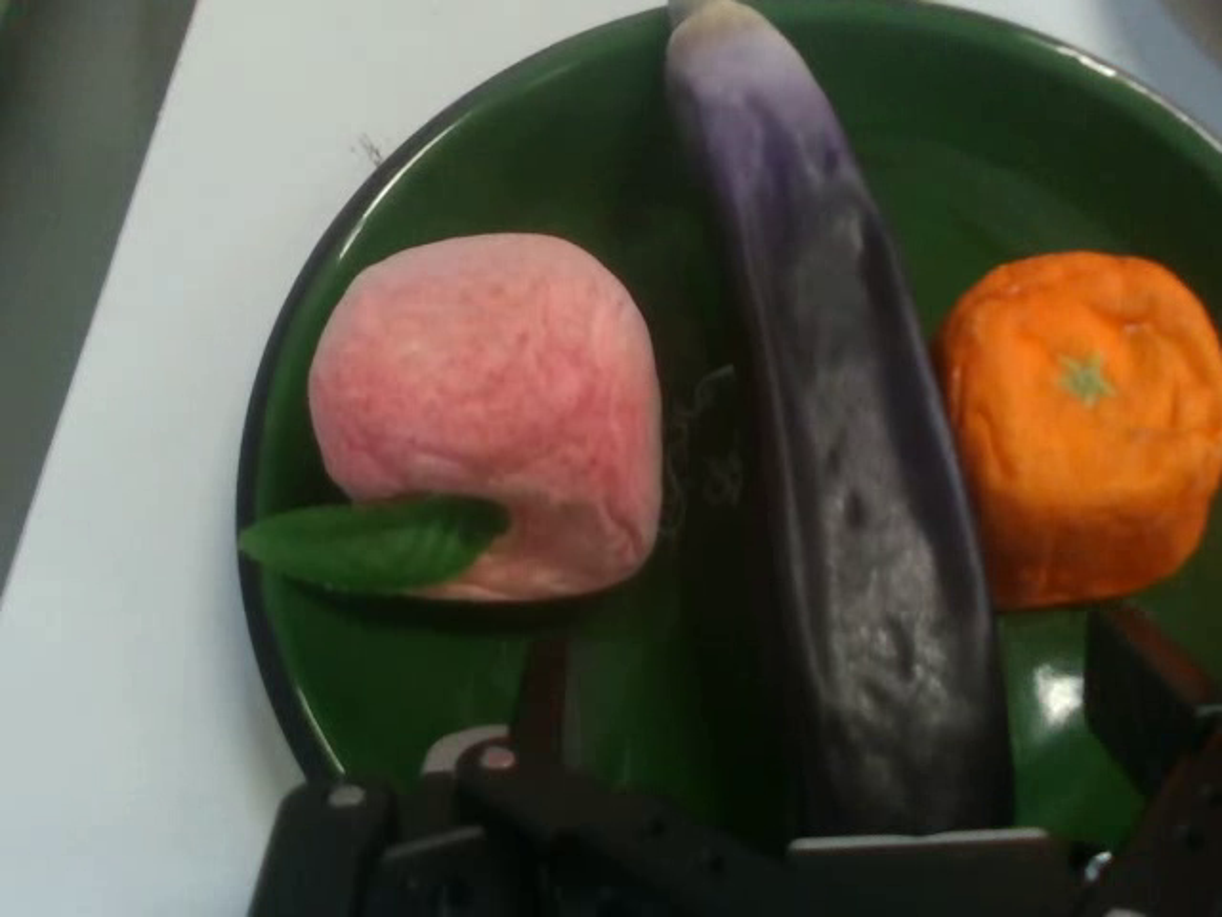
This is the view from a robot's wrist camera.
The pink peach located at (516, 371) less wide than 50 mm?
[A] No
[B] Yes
[A] No
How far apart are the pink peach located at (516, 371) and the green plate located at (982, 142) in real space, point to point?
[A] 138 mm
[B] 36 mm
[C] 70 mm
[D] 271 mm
[A] 138 mm
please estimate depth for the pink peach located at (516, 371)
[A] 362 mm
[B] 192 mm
[B] 192 mm
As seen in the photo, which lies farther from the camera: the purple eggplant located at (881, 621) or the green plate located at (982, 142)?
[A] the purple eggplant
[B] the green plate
[B] the green plate
